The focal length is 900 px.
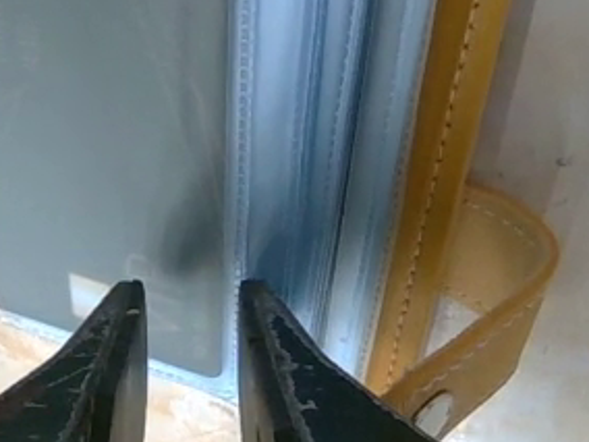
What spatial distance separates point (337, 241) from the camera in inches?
5.33

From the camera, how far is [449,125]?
0.12 metres

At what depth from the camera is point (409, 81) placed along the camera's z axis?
0.12 meters

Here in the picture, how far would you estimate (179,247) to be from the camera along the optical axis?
14.6 cm

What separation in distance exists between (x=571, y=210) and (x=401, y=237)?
2.4 cm

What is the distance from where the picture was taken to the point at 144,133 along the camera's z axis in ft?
0.45

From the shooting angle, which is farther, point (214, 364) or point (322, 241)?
point (214, 364)

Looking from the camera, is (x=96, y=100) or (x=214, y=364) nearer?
(x=96, y=100)

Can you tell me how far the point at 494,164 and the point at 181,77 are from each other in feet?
0.15

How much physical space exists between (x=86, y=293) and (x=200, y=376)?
0.03 meters

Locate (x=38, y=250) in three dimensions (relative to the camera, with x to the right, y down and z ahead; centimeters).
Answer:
(-4.7, 0.5, 16.3)

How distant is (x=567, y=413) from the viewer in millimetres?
150

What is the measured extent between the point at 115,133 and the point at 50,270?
0.04 metres

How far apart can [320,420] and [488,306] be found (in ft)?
0.18

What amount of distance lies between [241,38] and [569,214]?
0.171 feet

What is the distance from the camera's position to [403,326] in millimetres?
143

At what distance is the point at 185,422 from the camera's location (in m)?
0.20

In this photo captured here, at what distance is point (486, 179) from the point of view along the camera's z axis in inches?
5.17

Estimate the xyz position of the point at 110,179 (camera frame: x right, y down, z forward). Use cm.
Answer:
(-3.0, -0.7, 14.4)

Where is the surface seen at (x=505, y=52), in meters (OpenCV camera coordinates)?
(0.027, -0.022, 0.120)
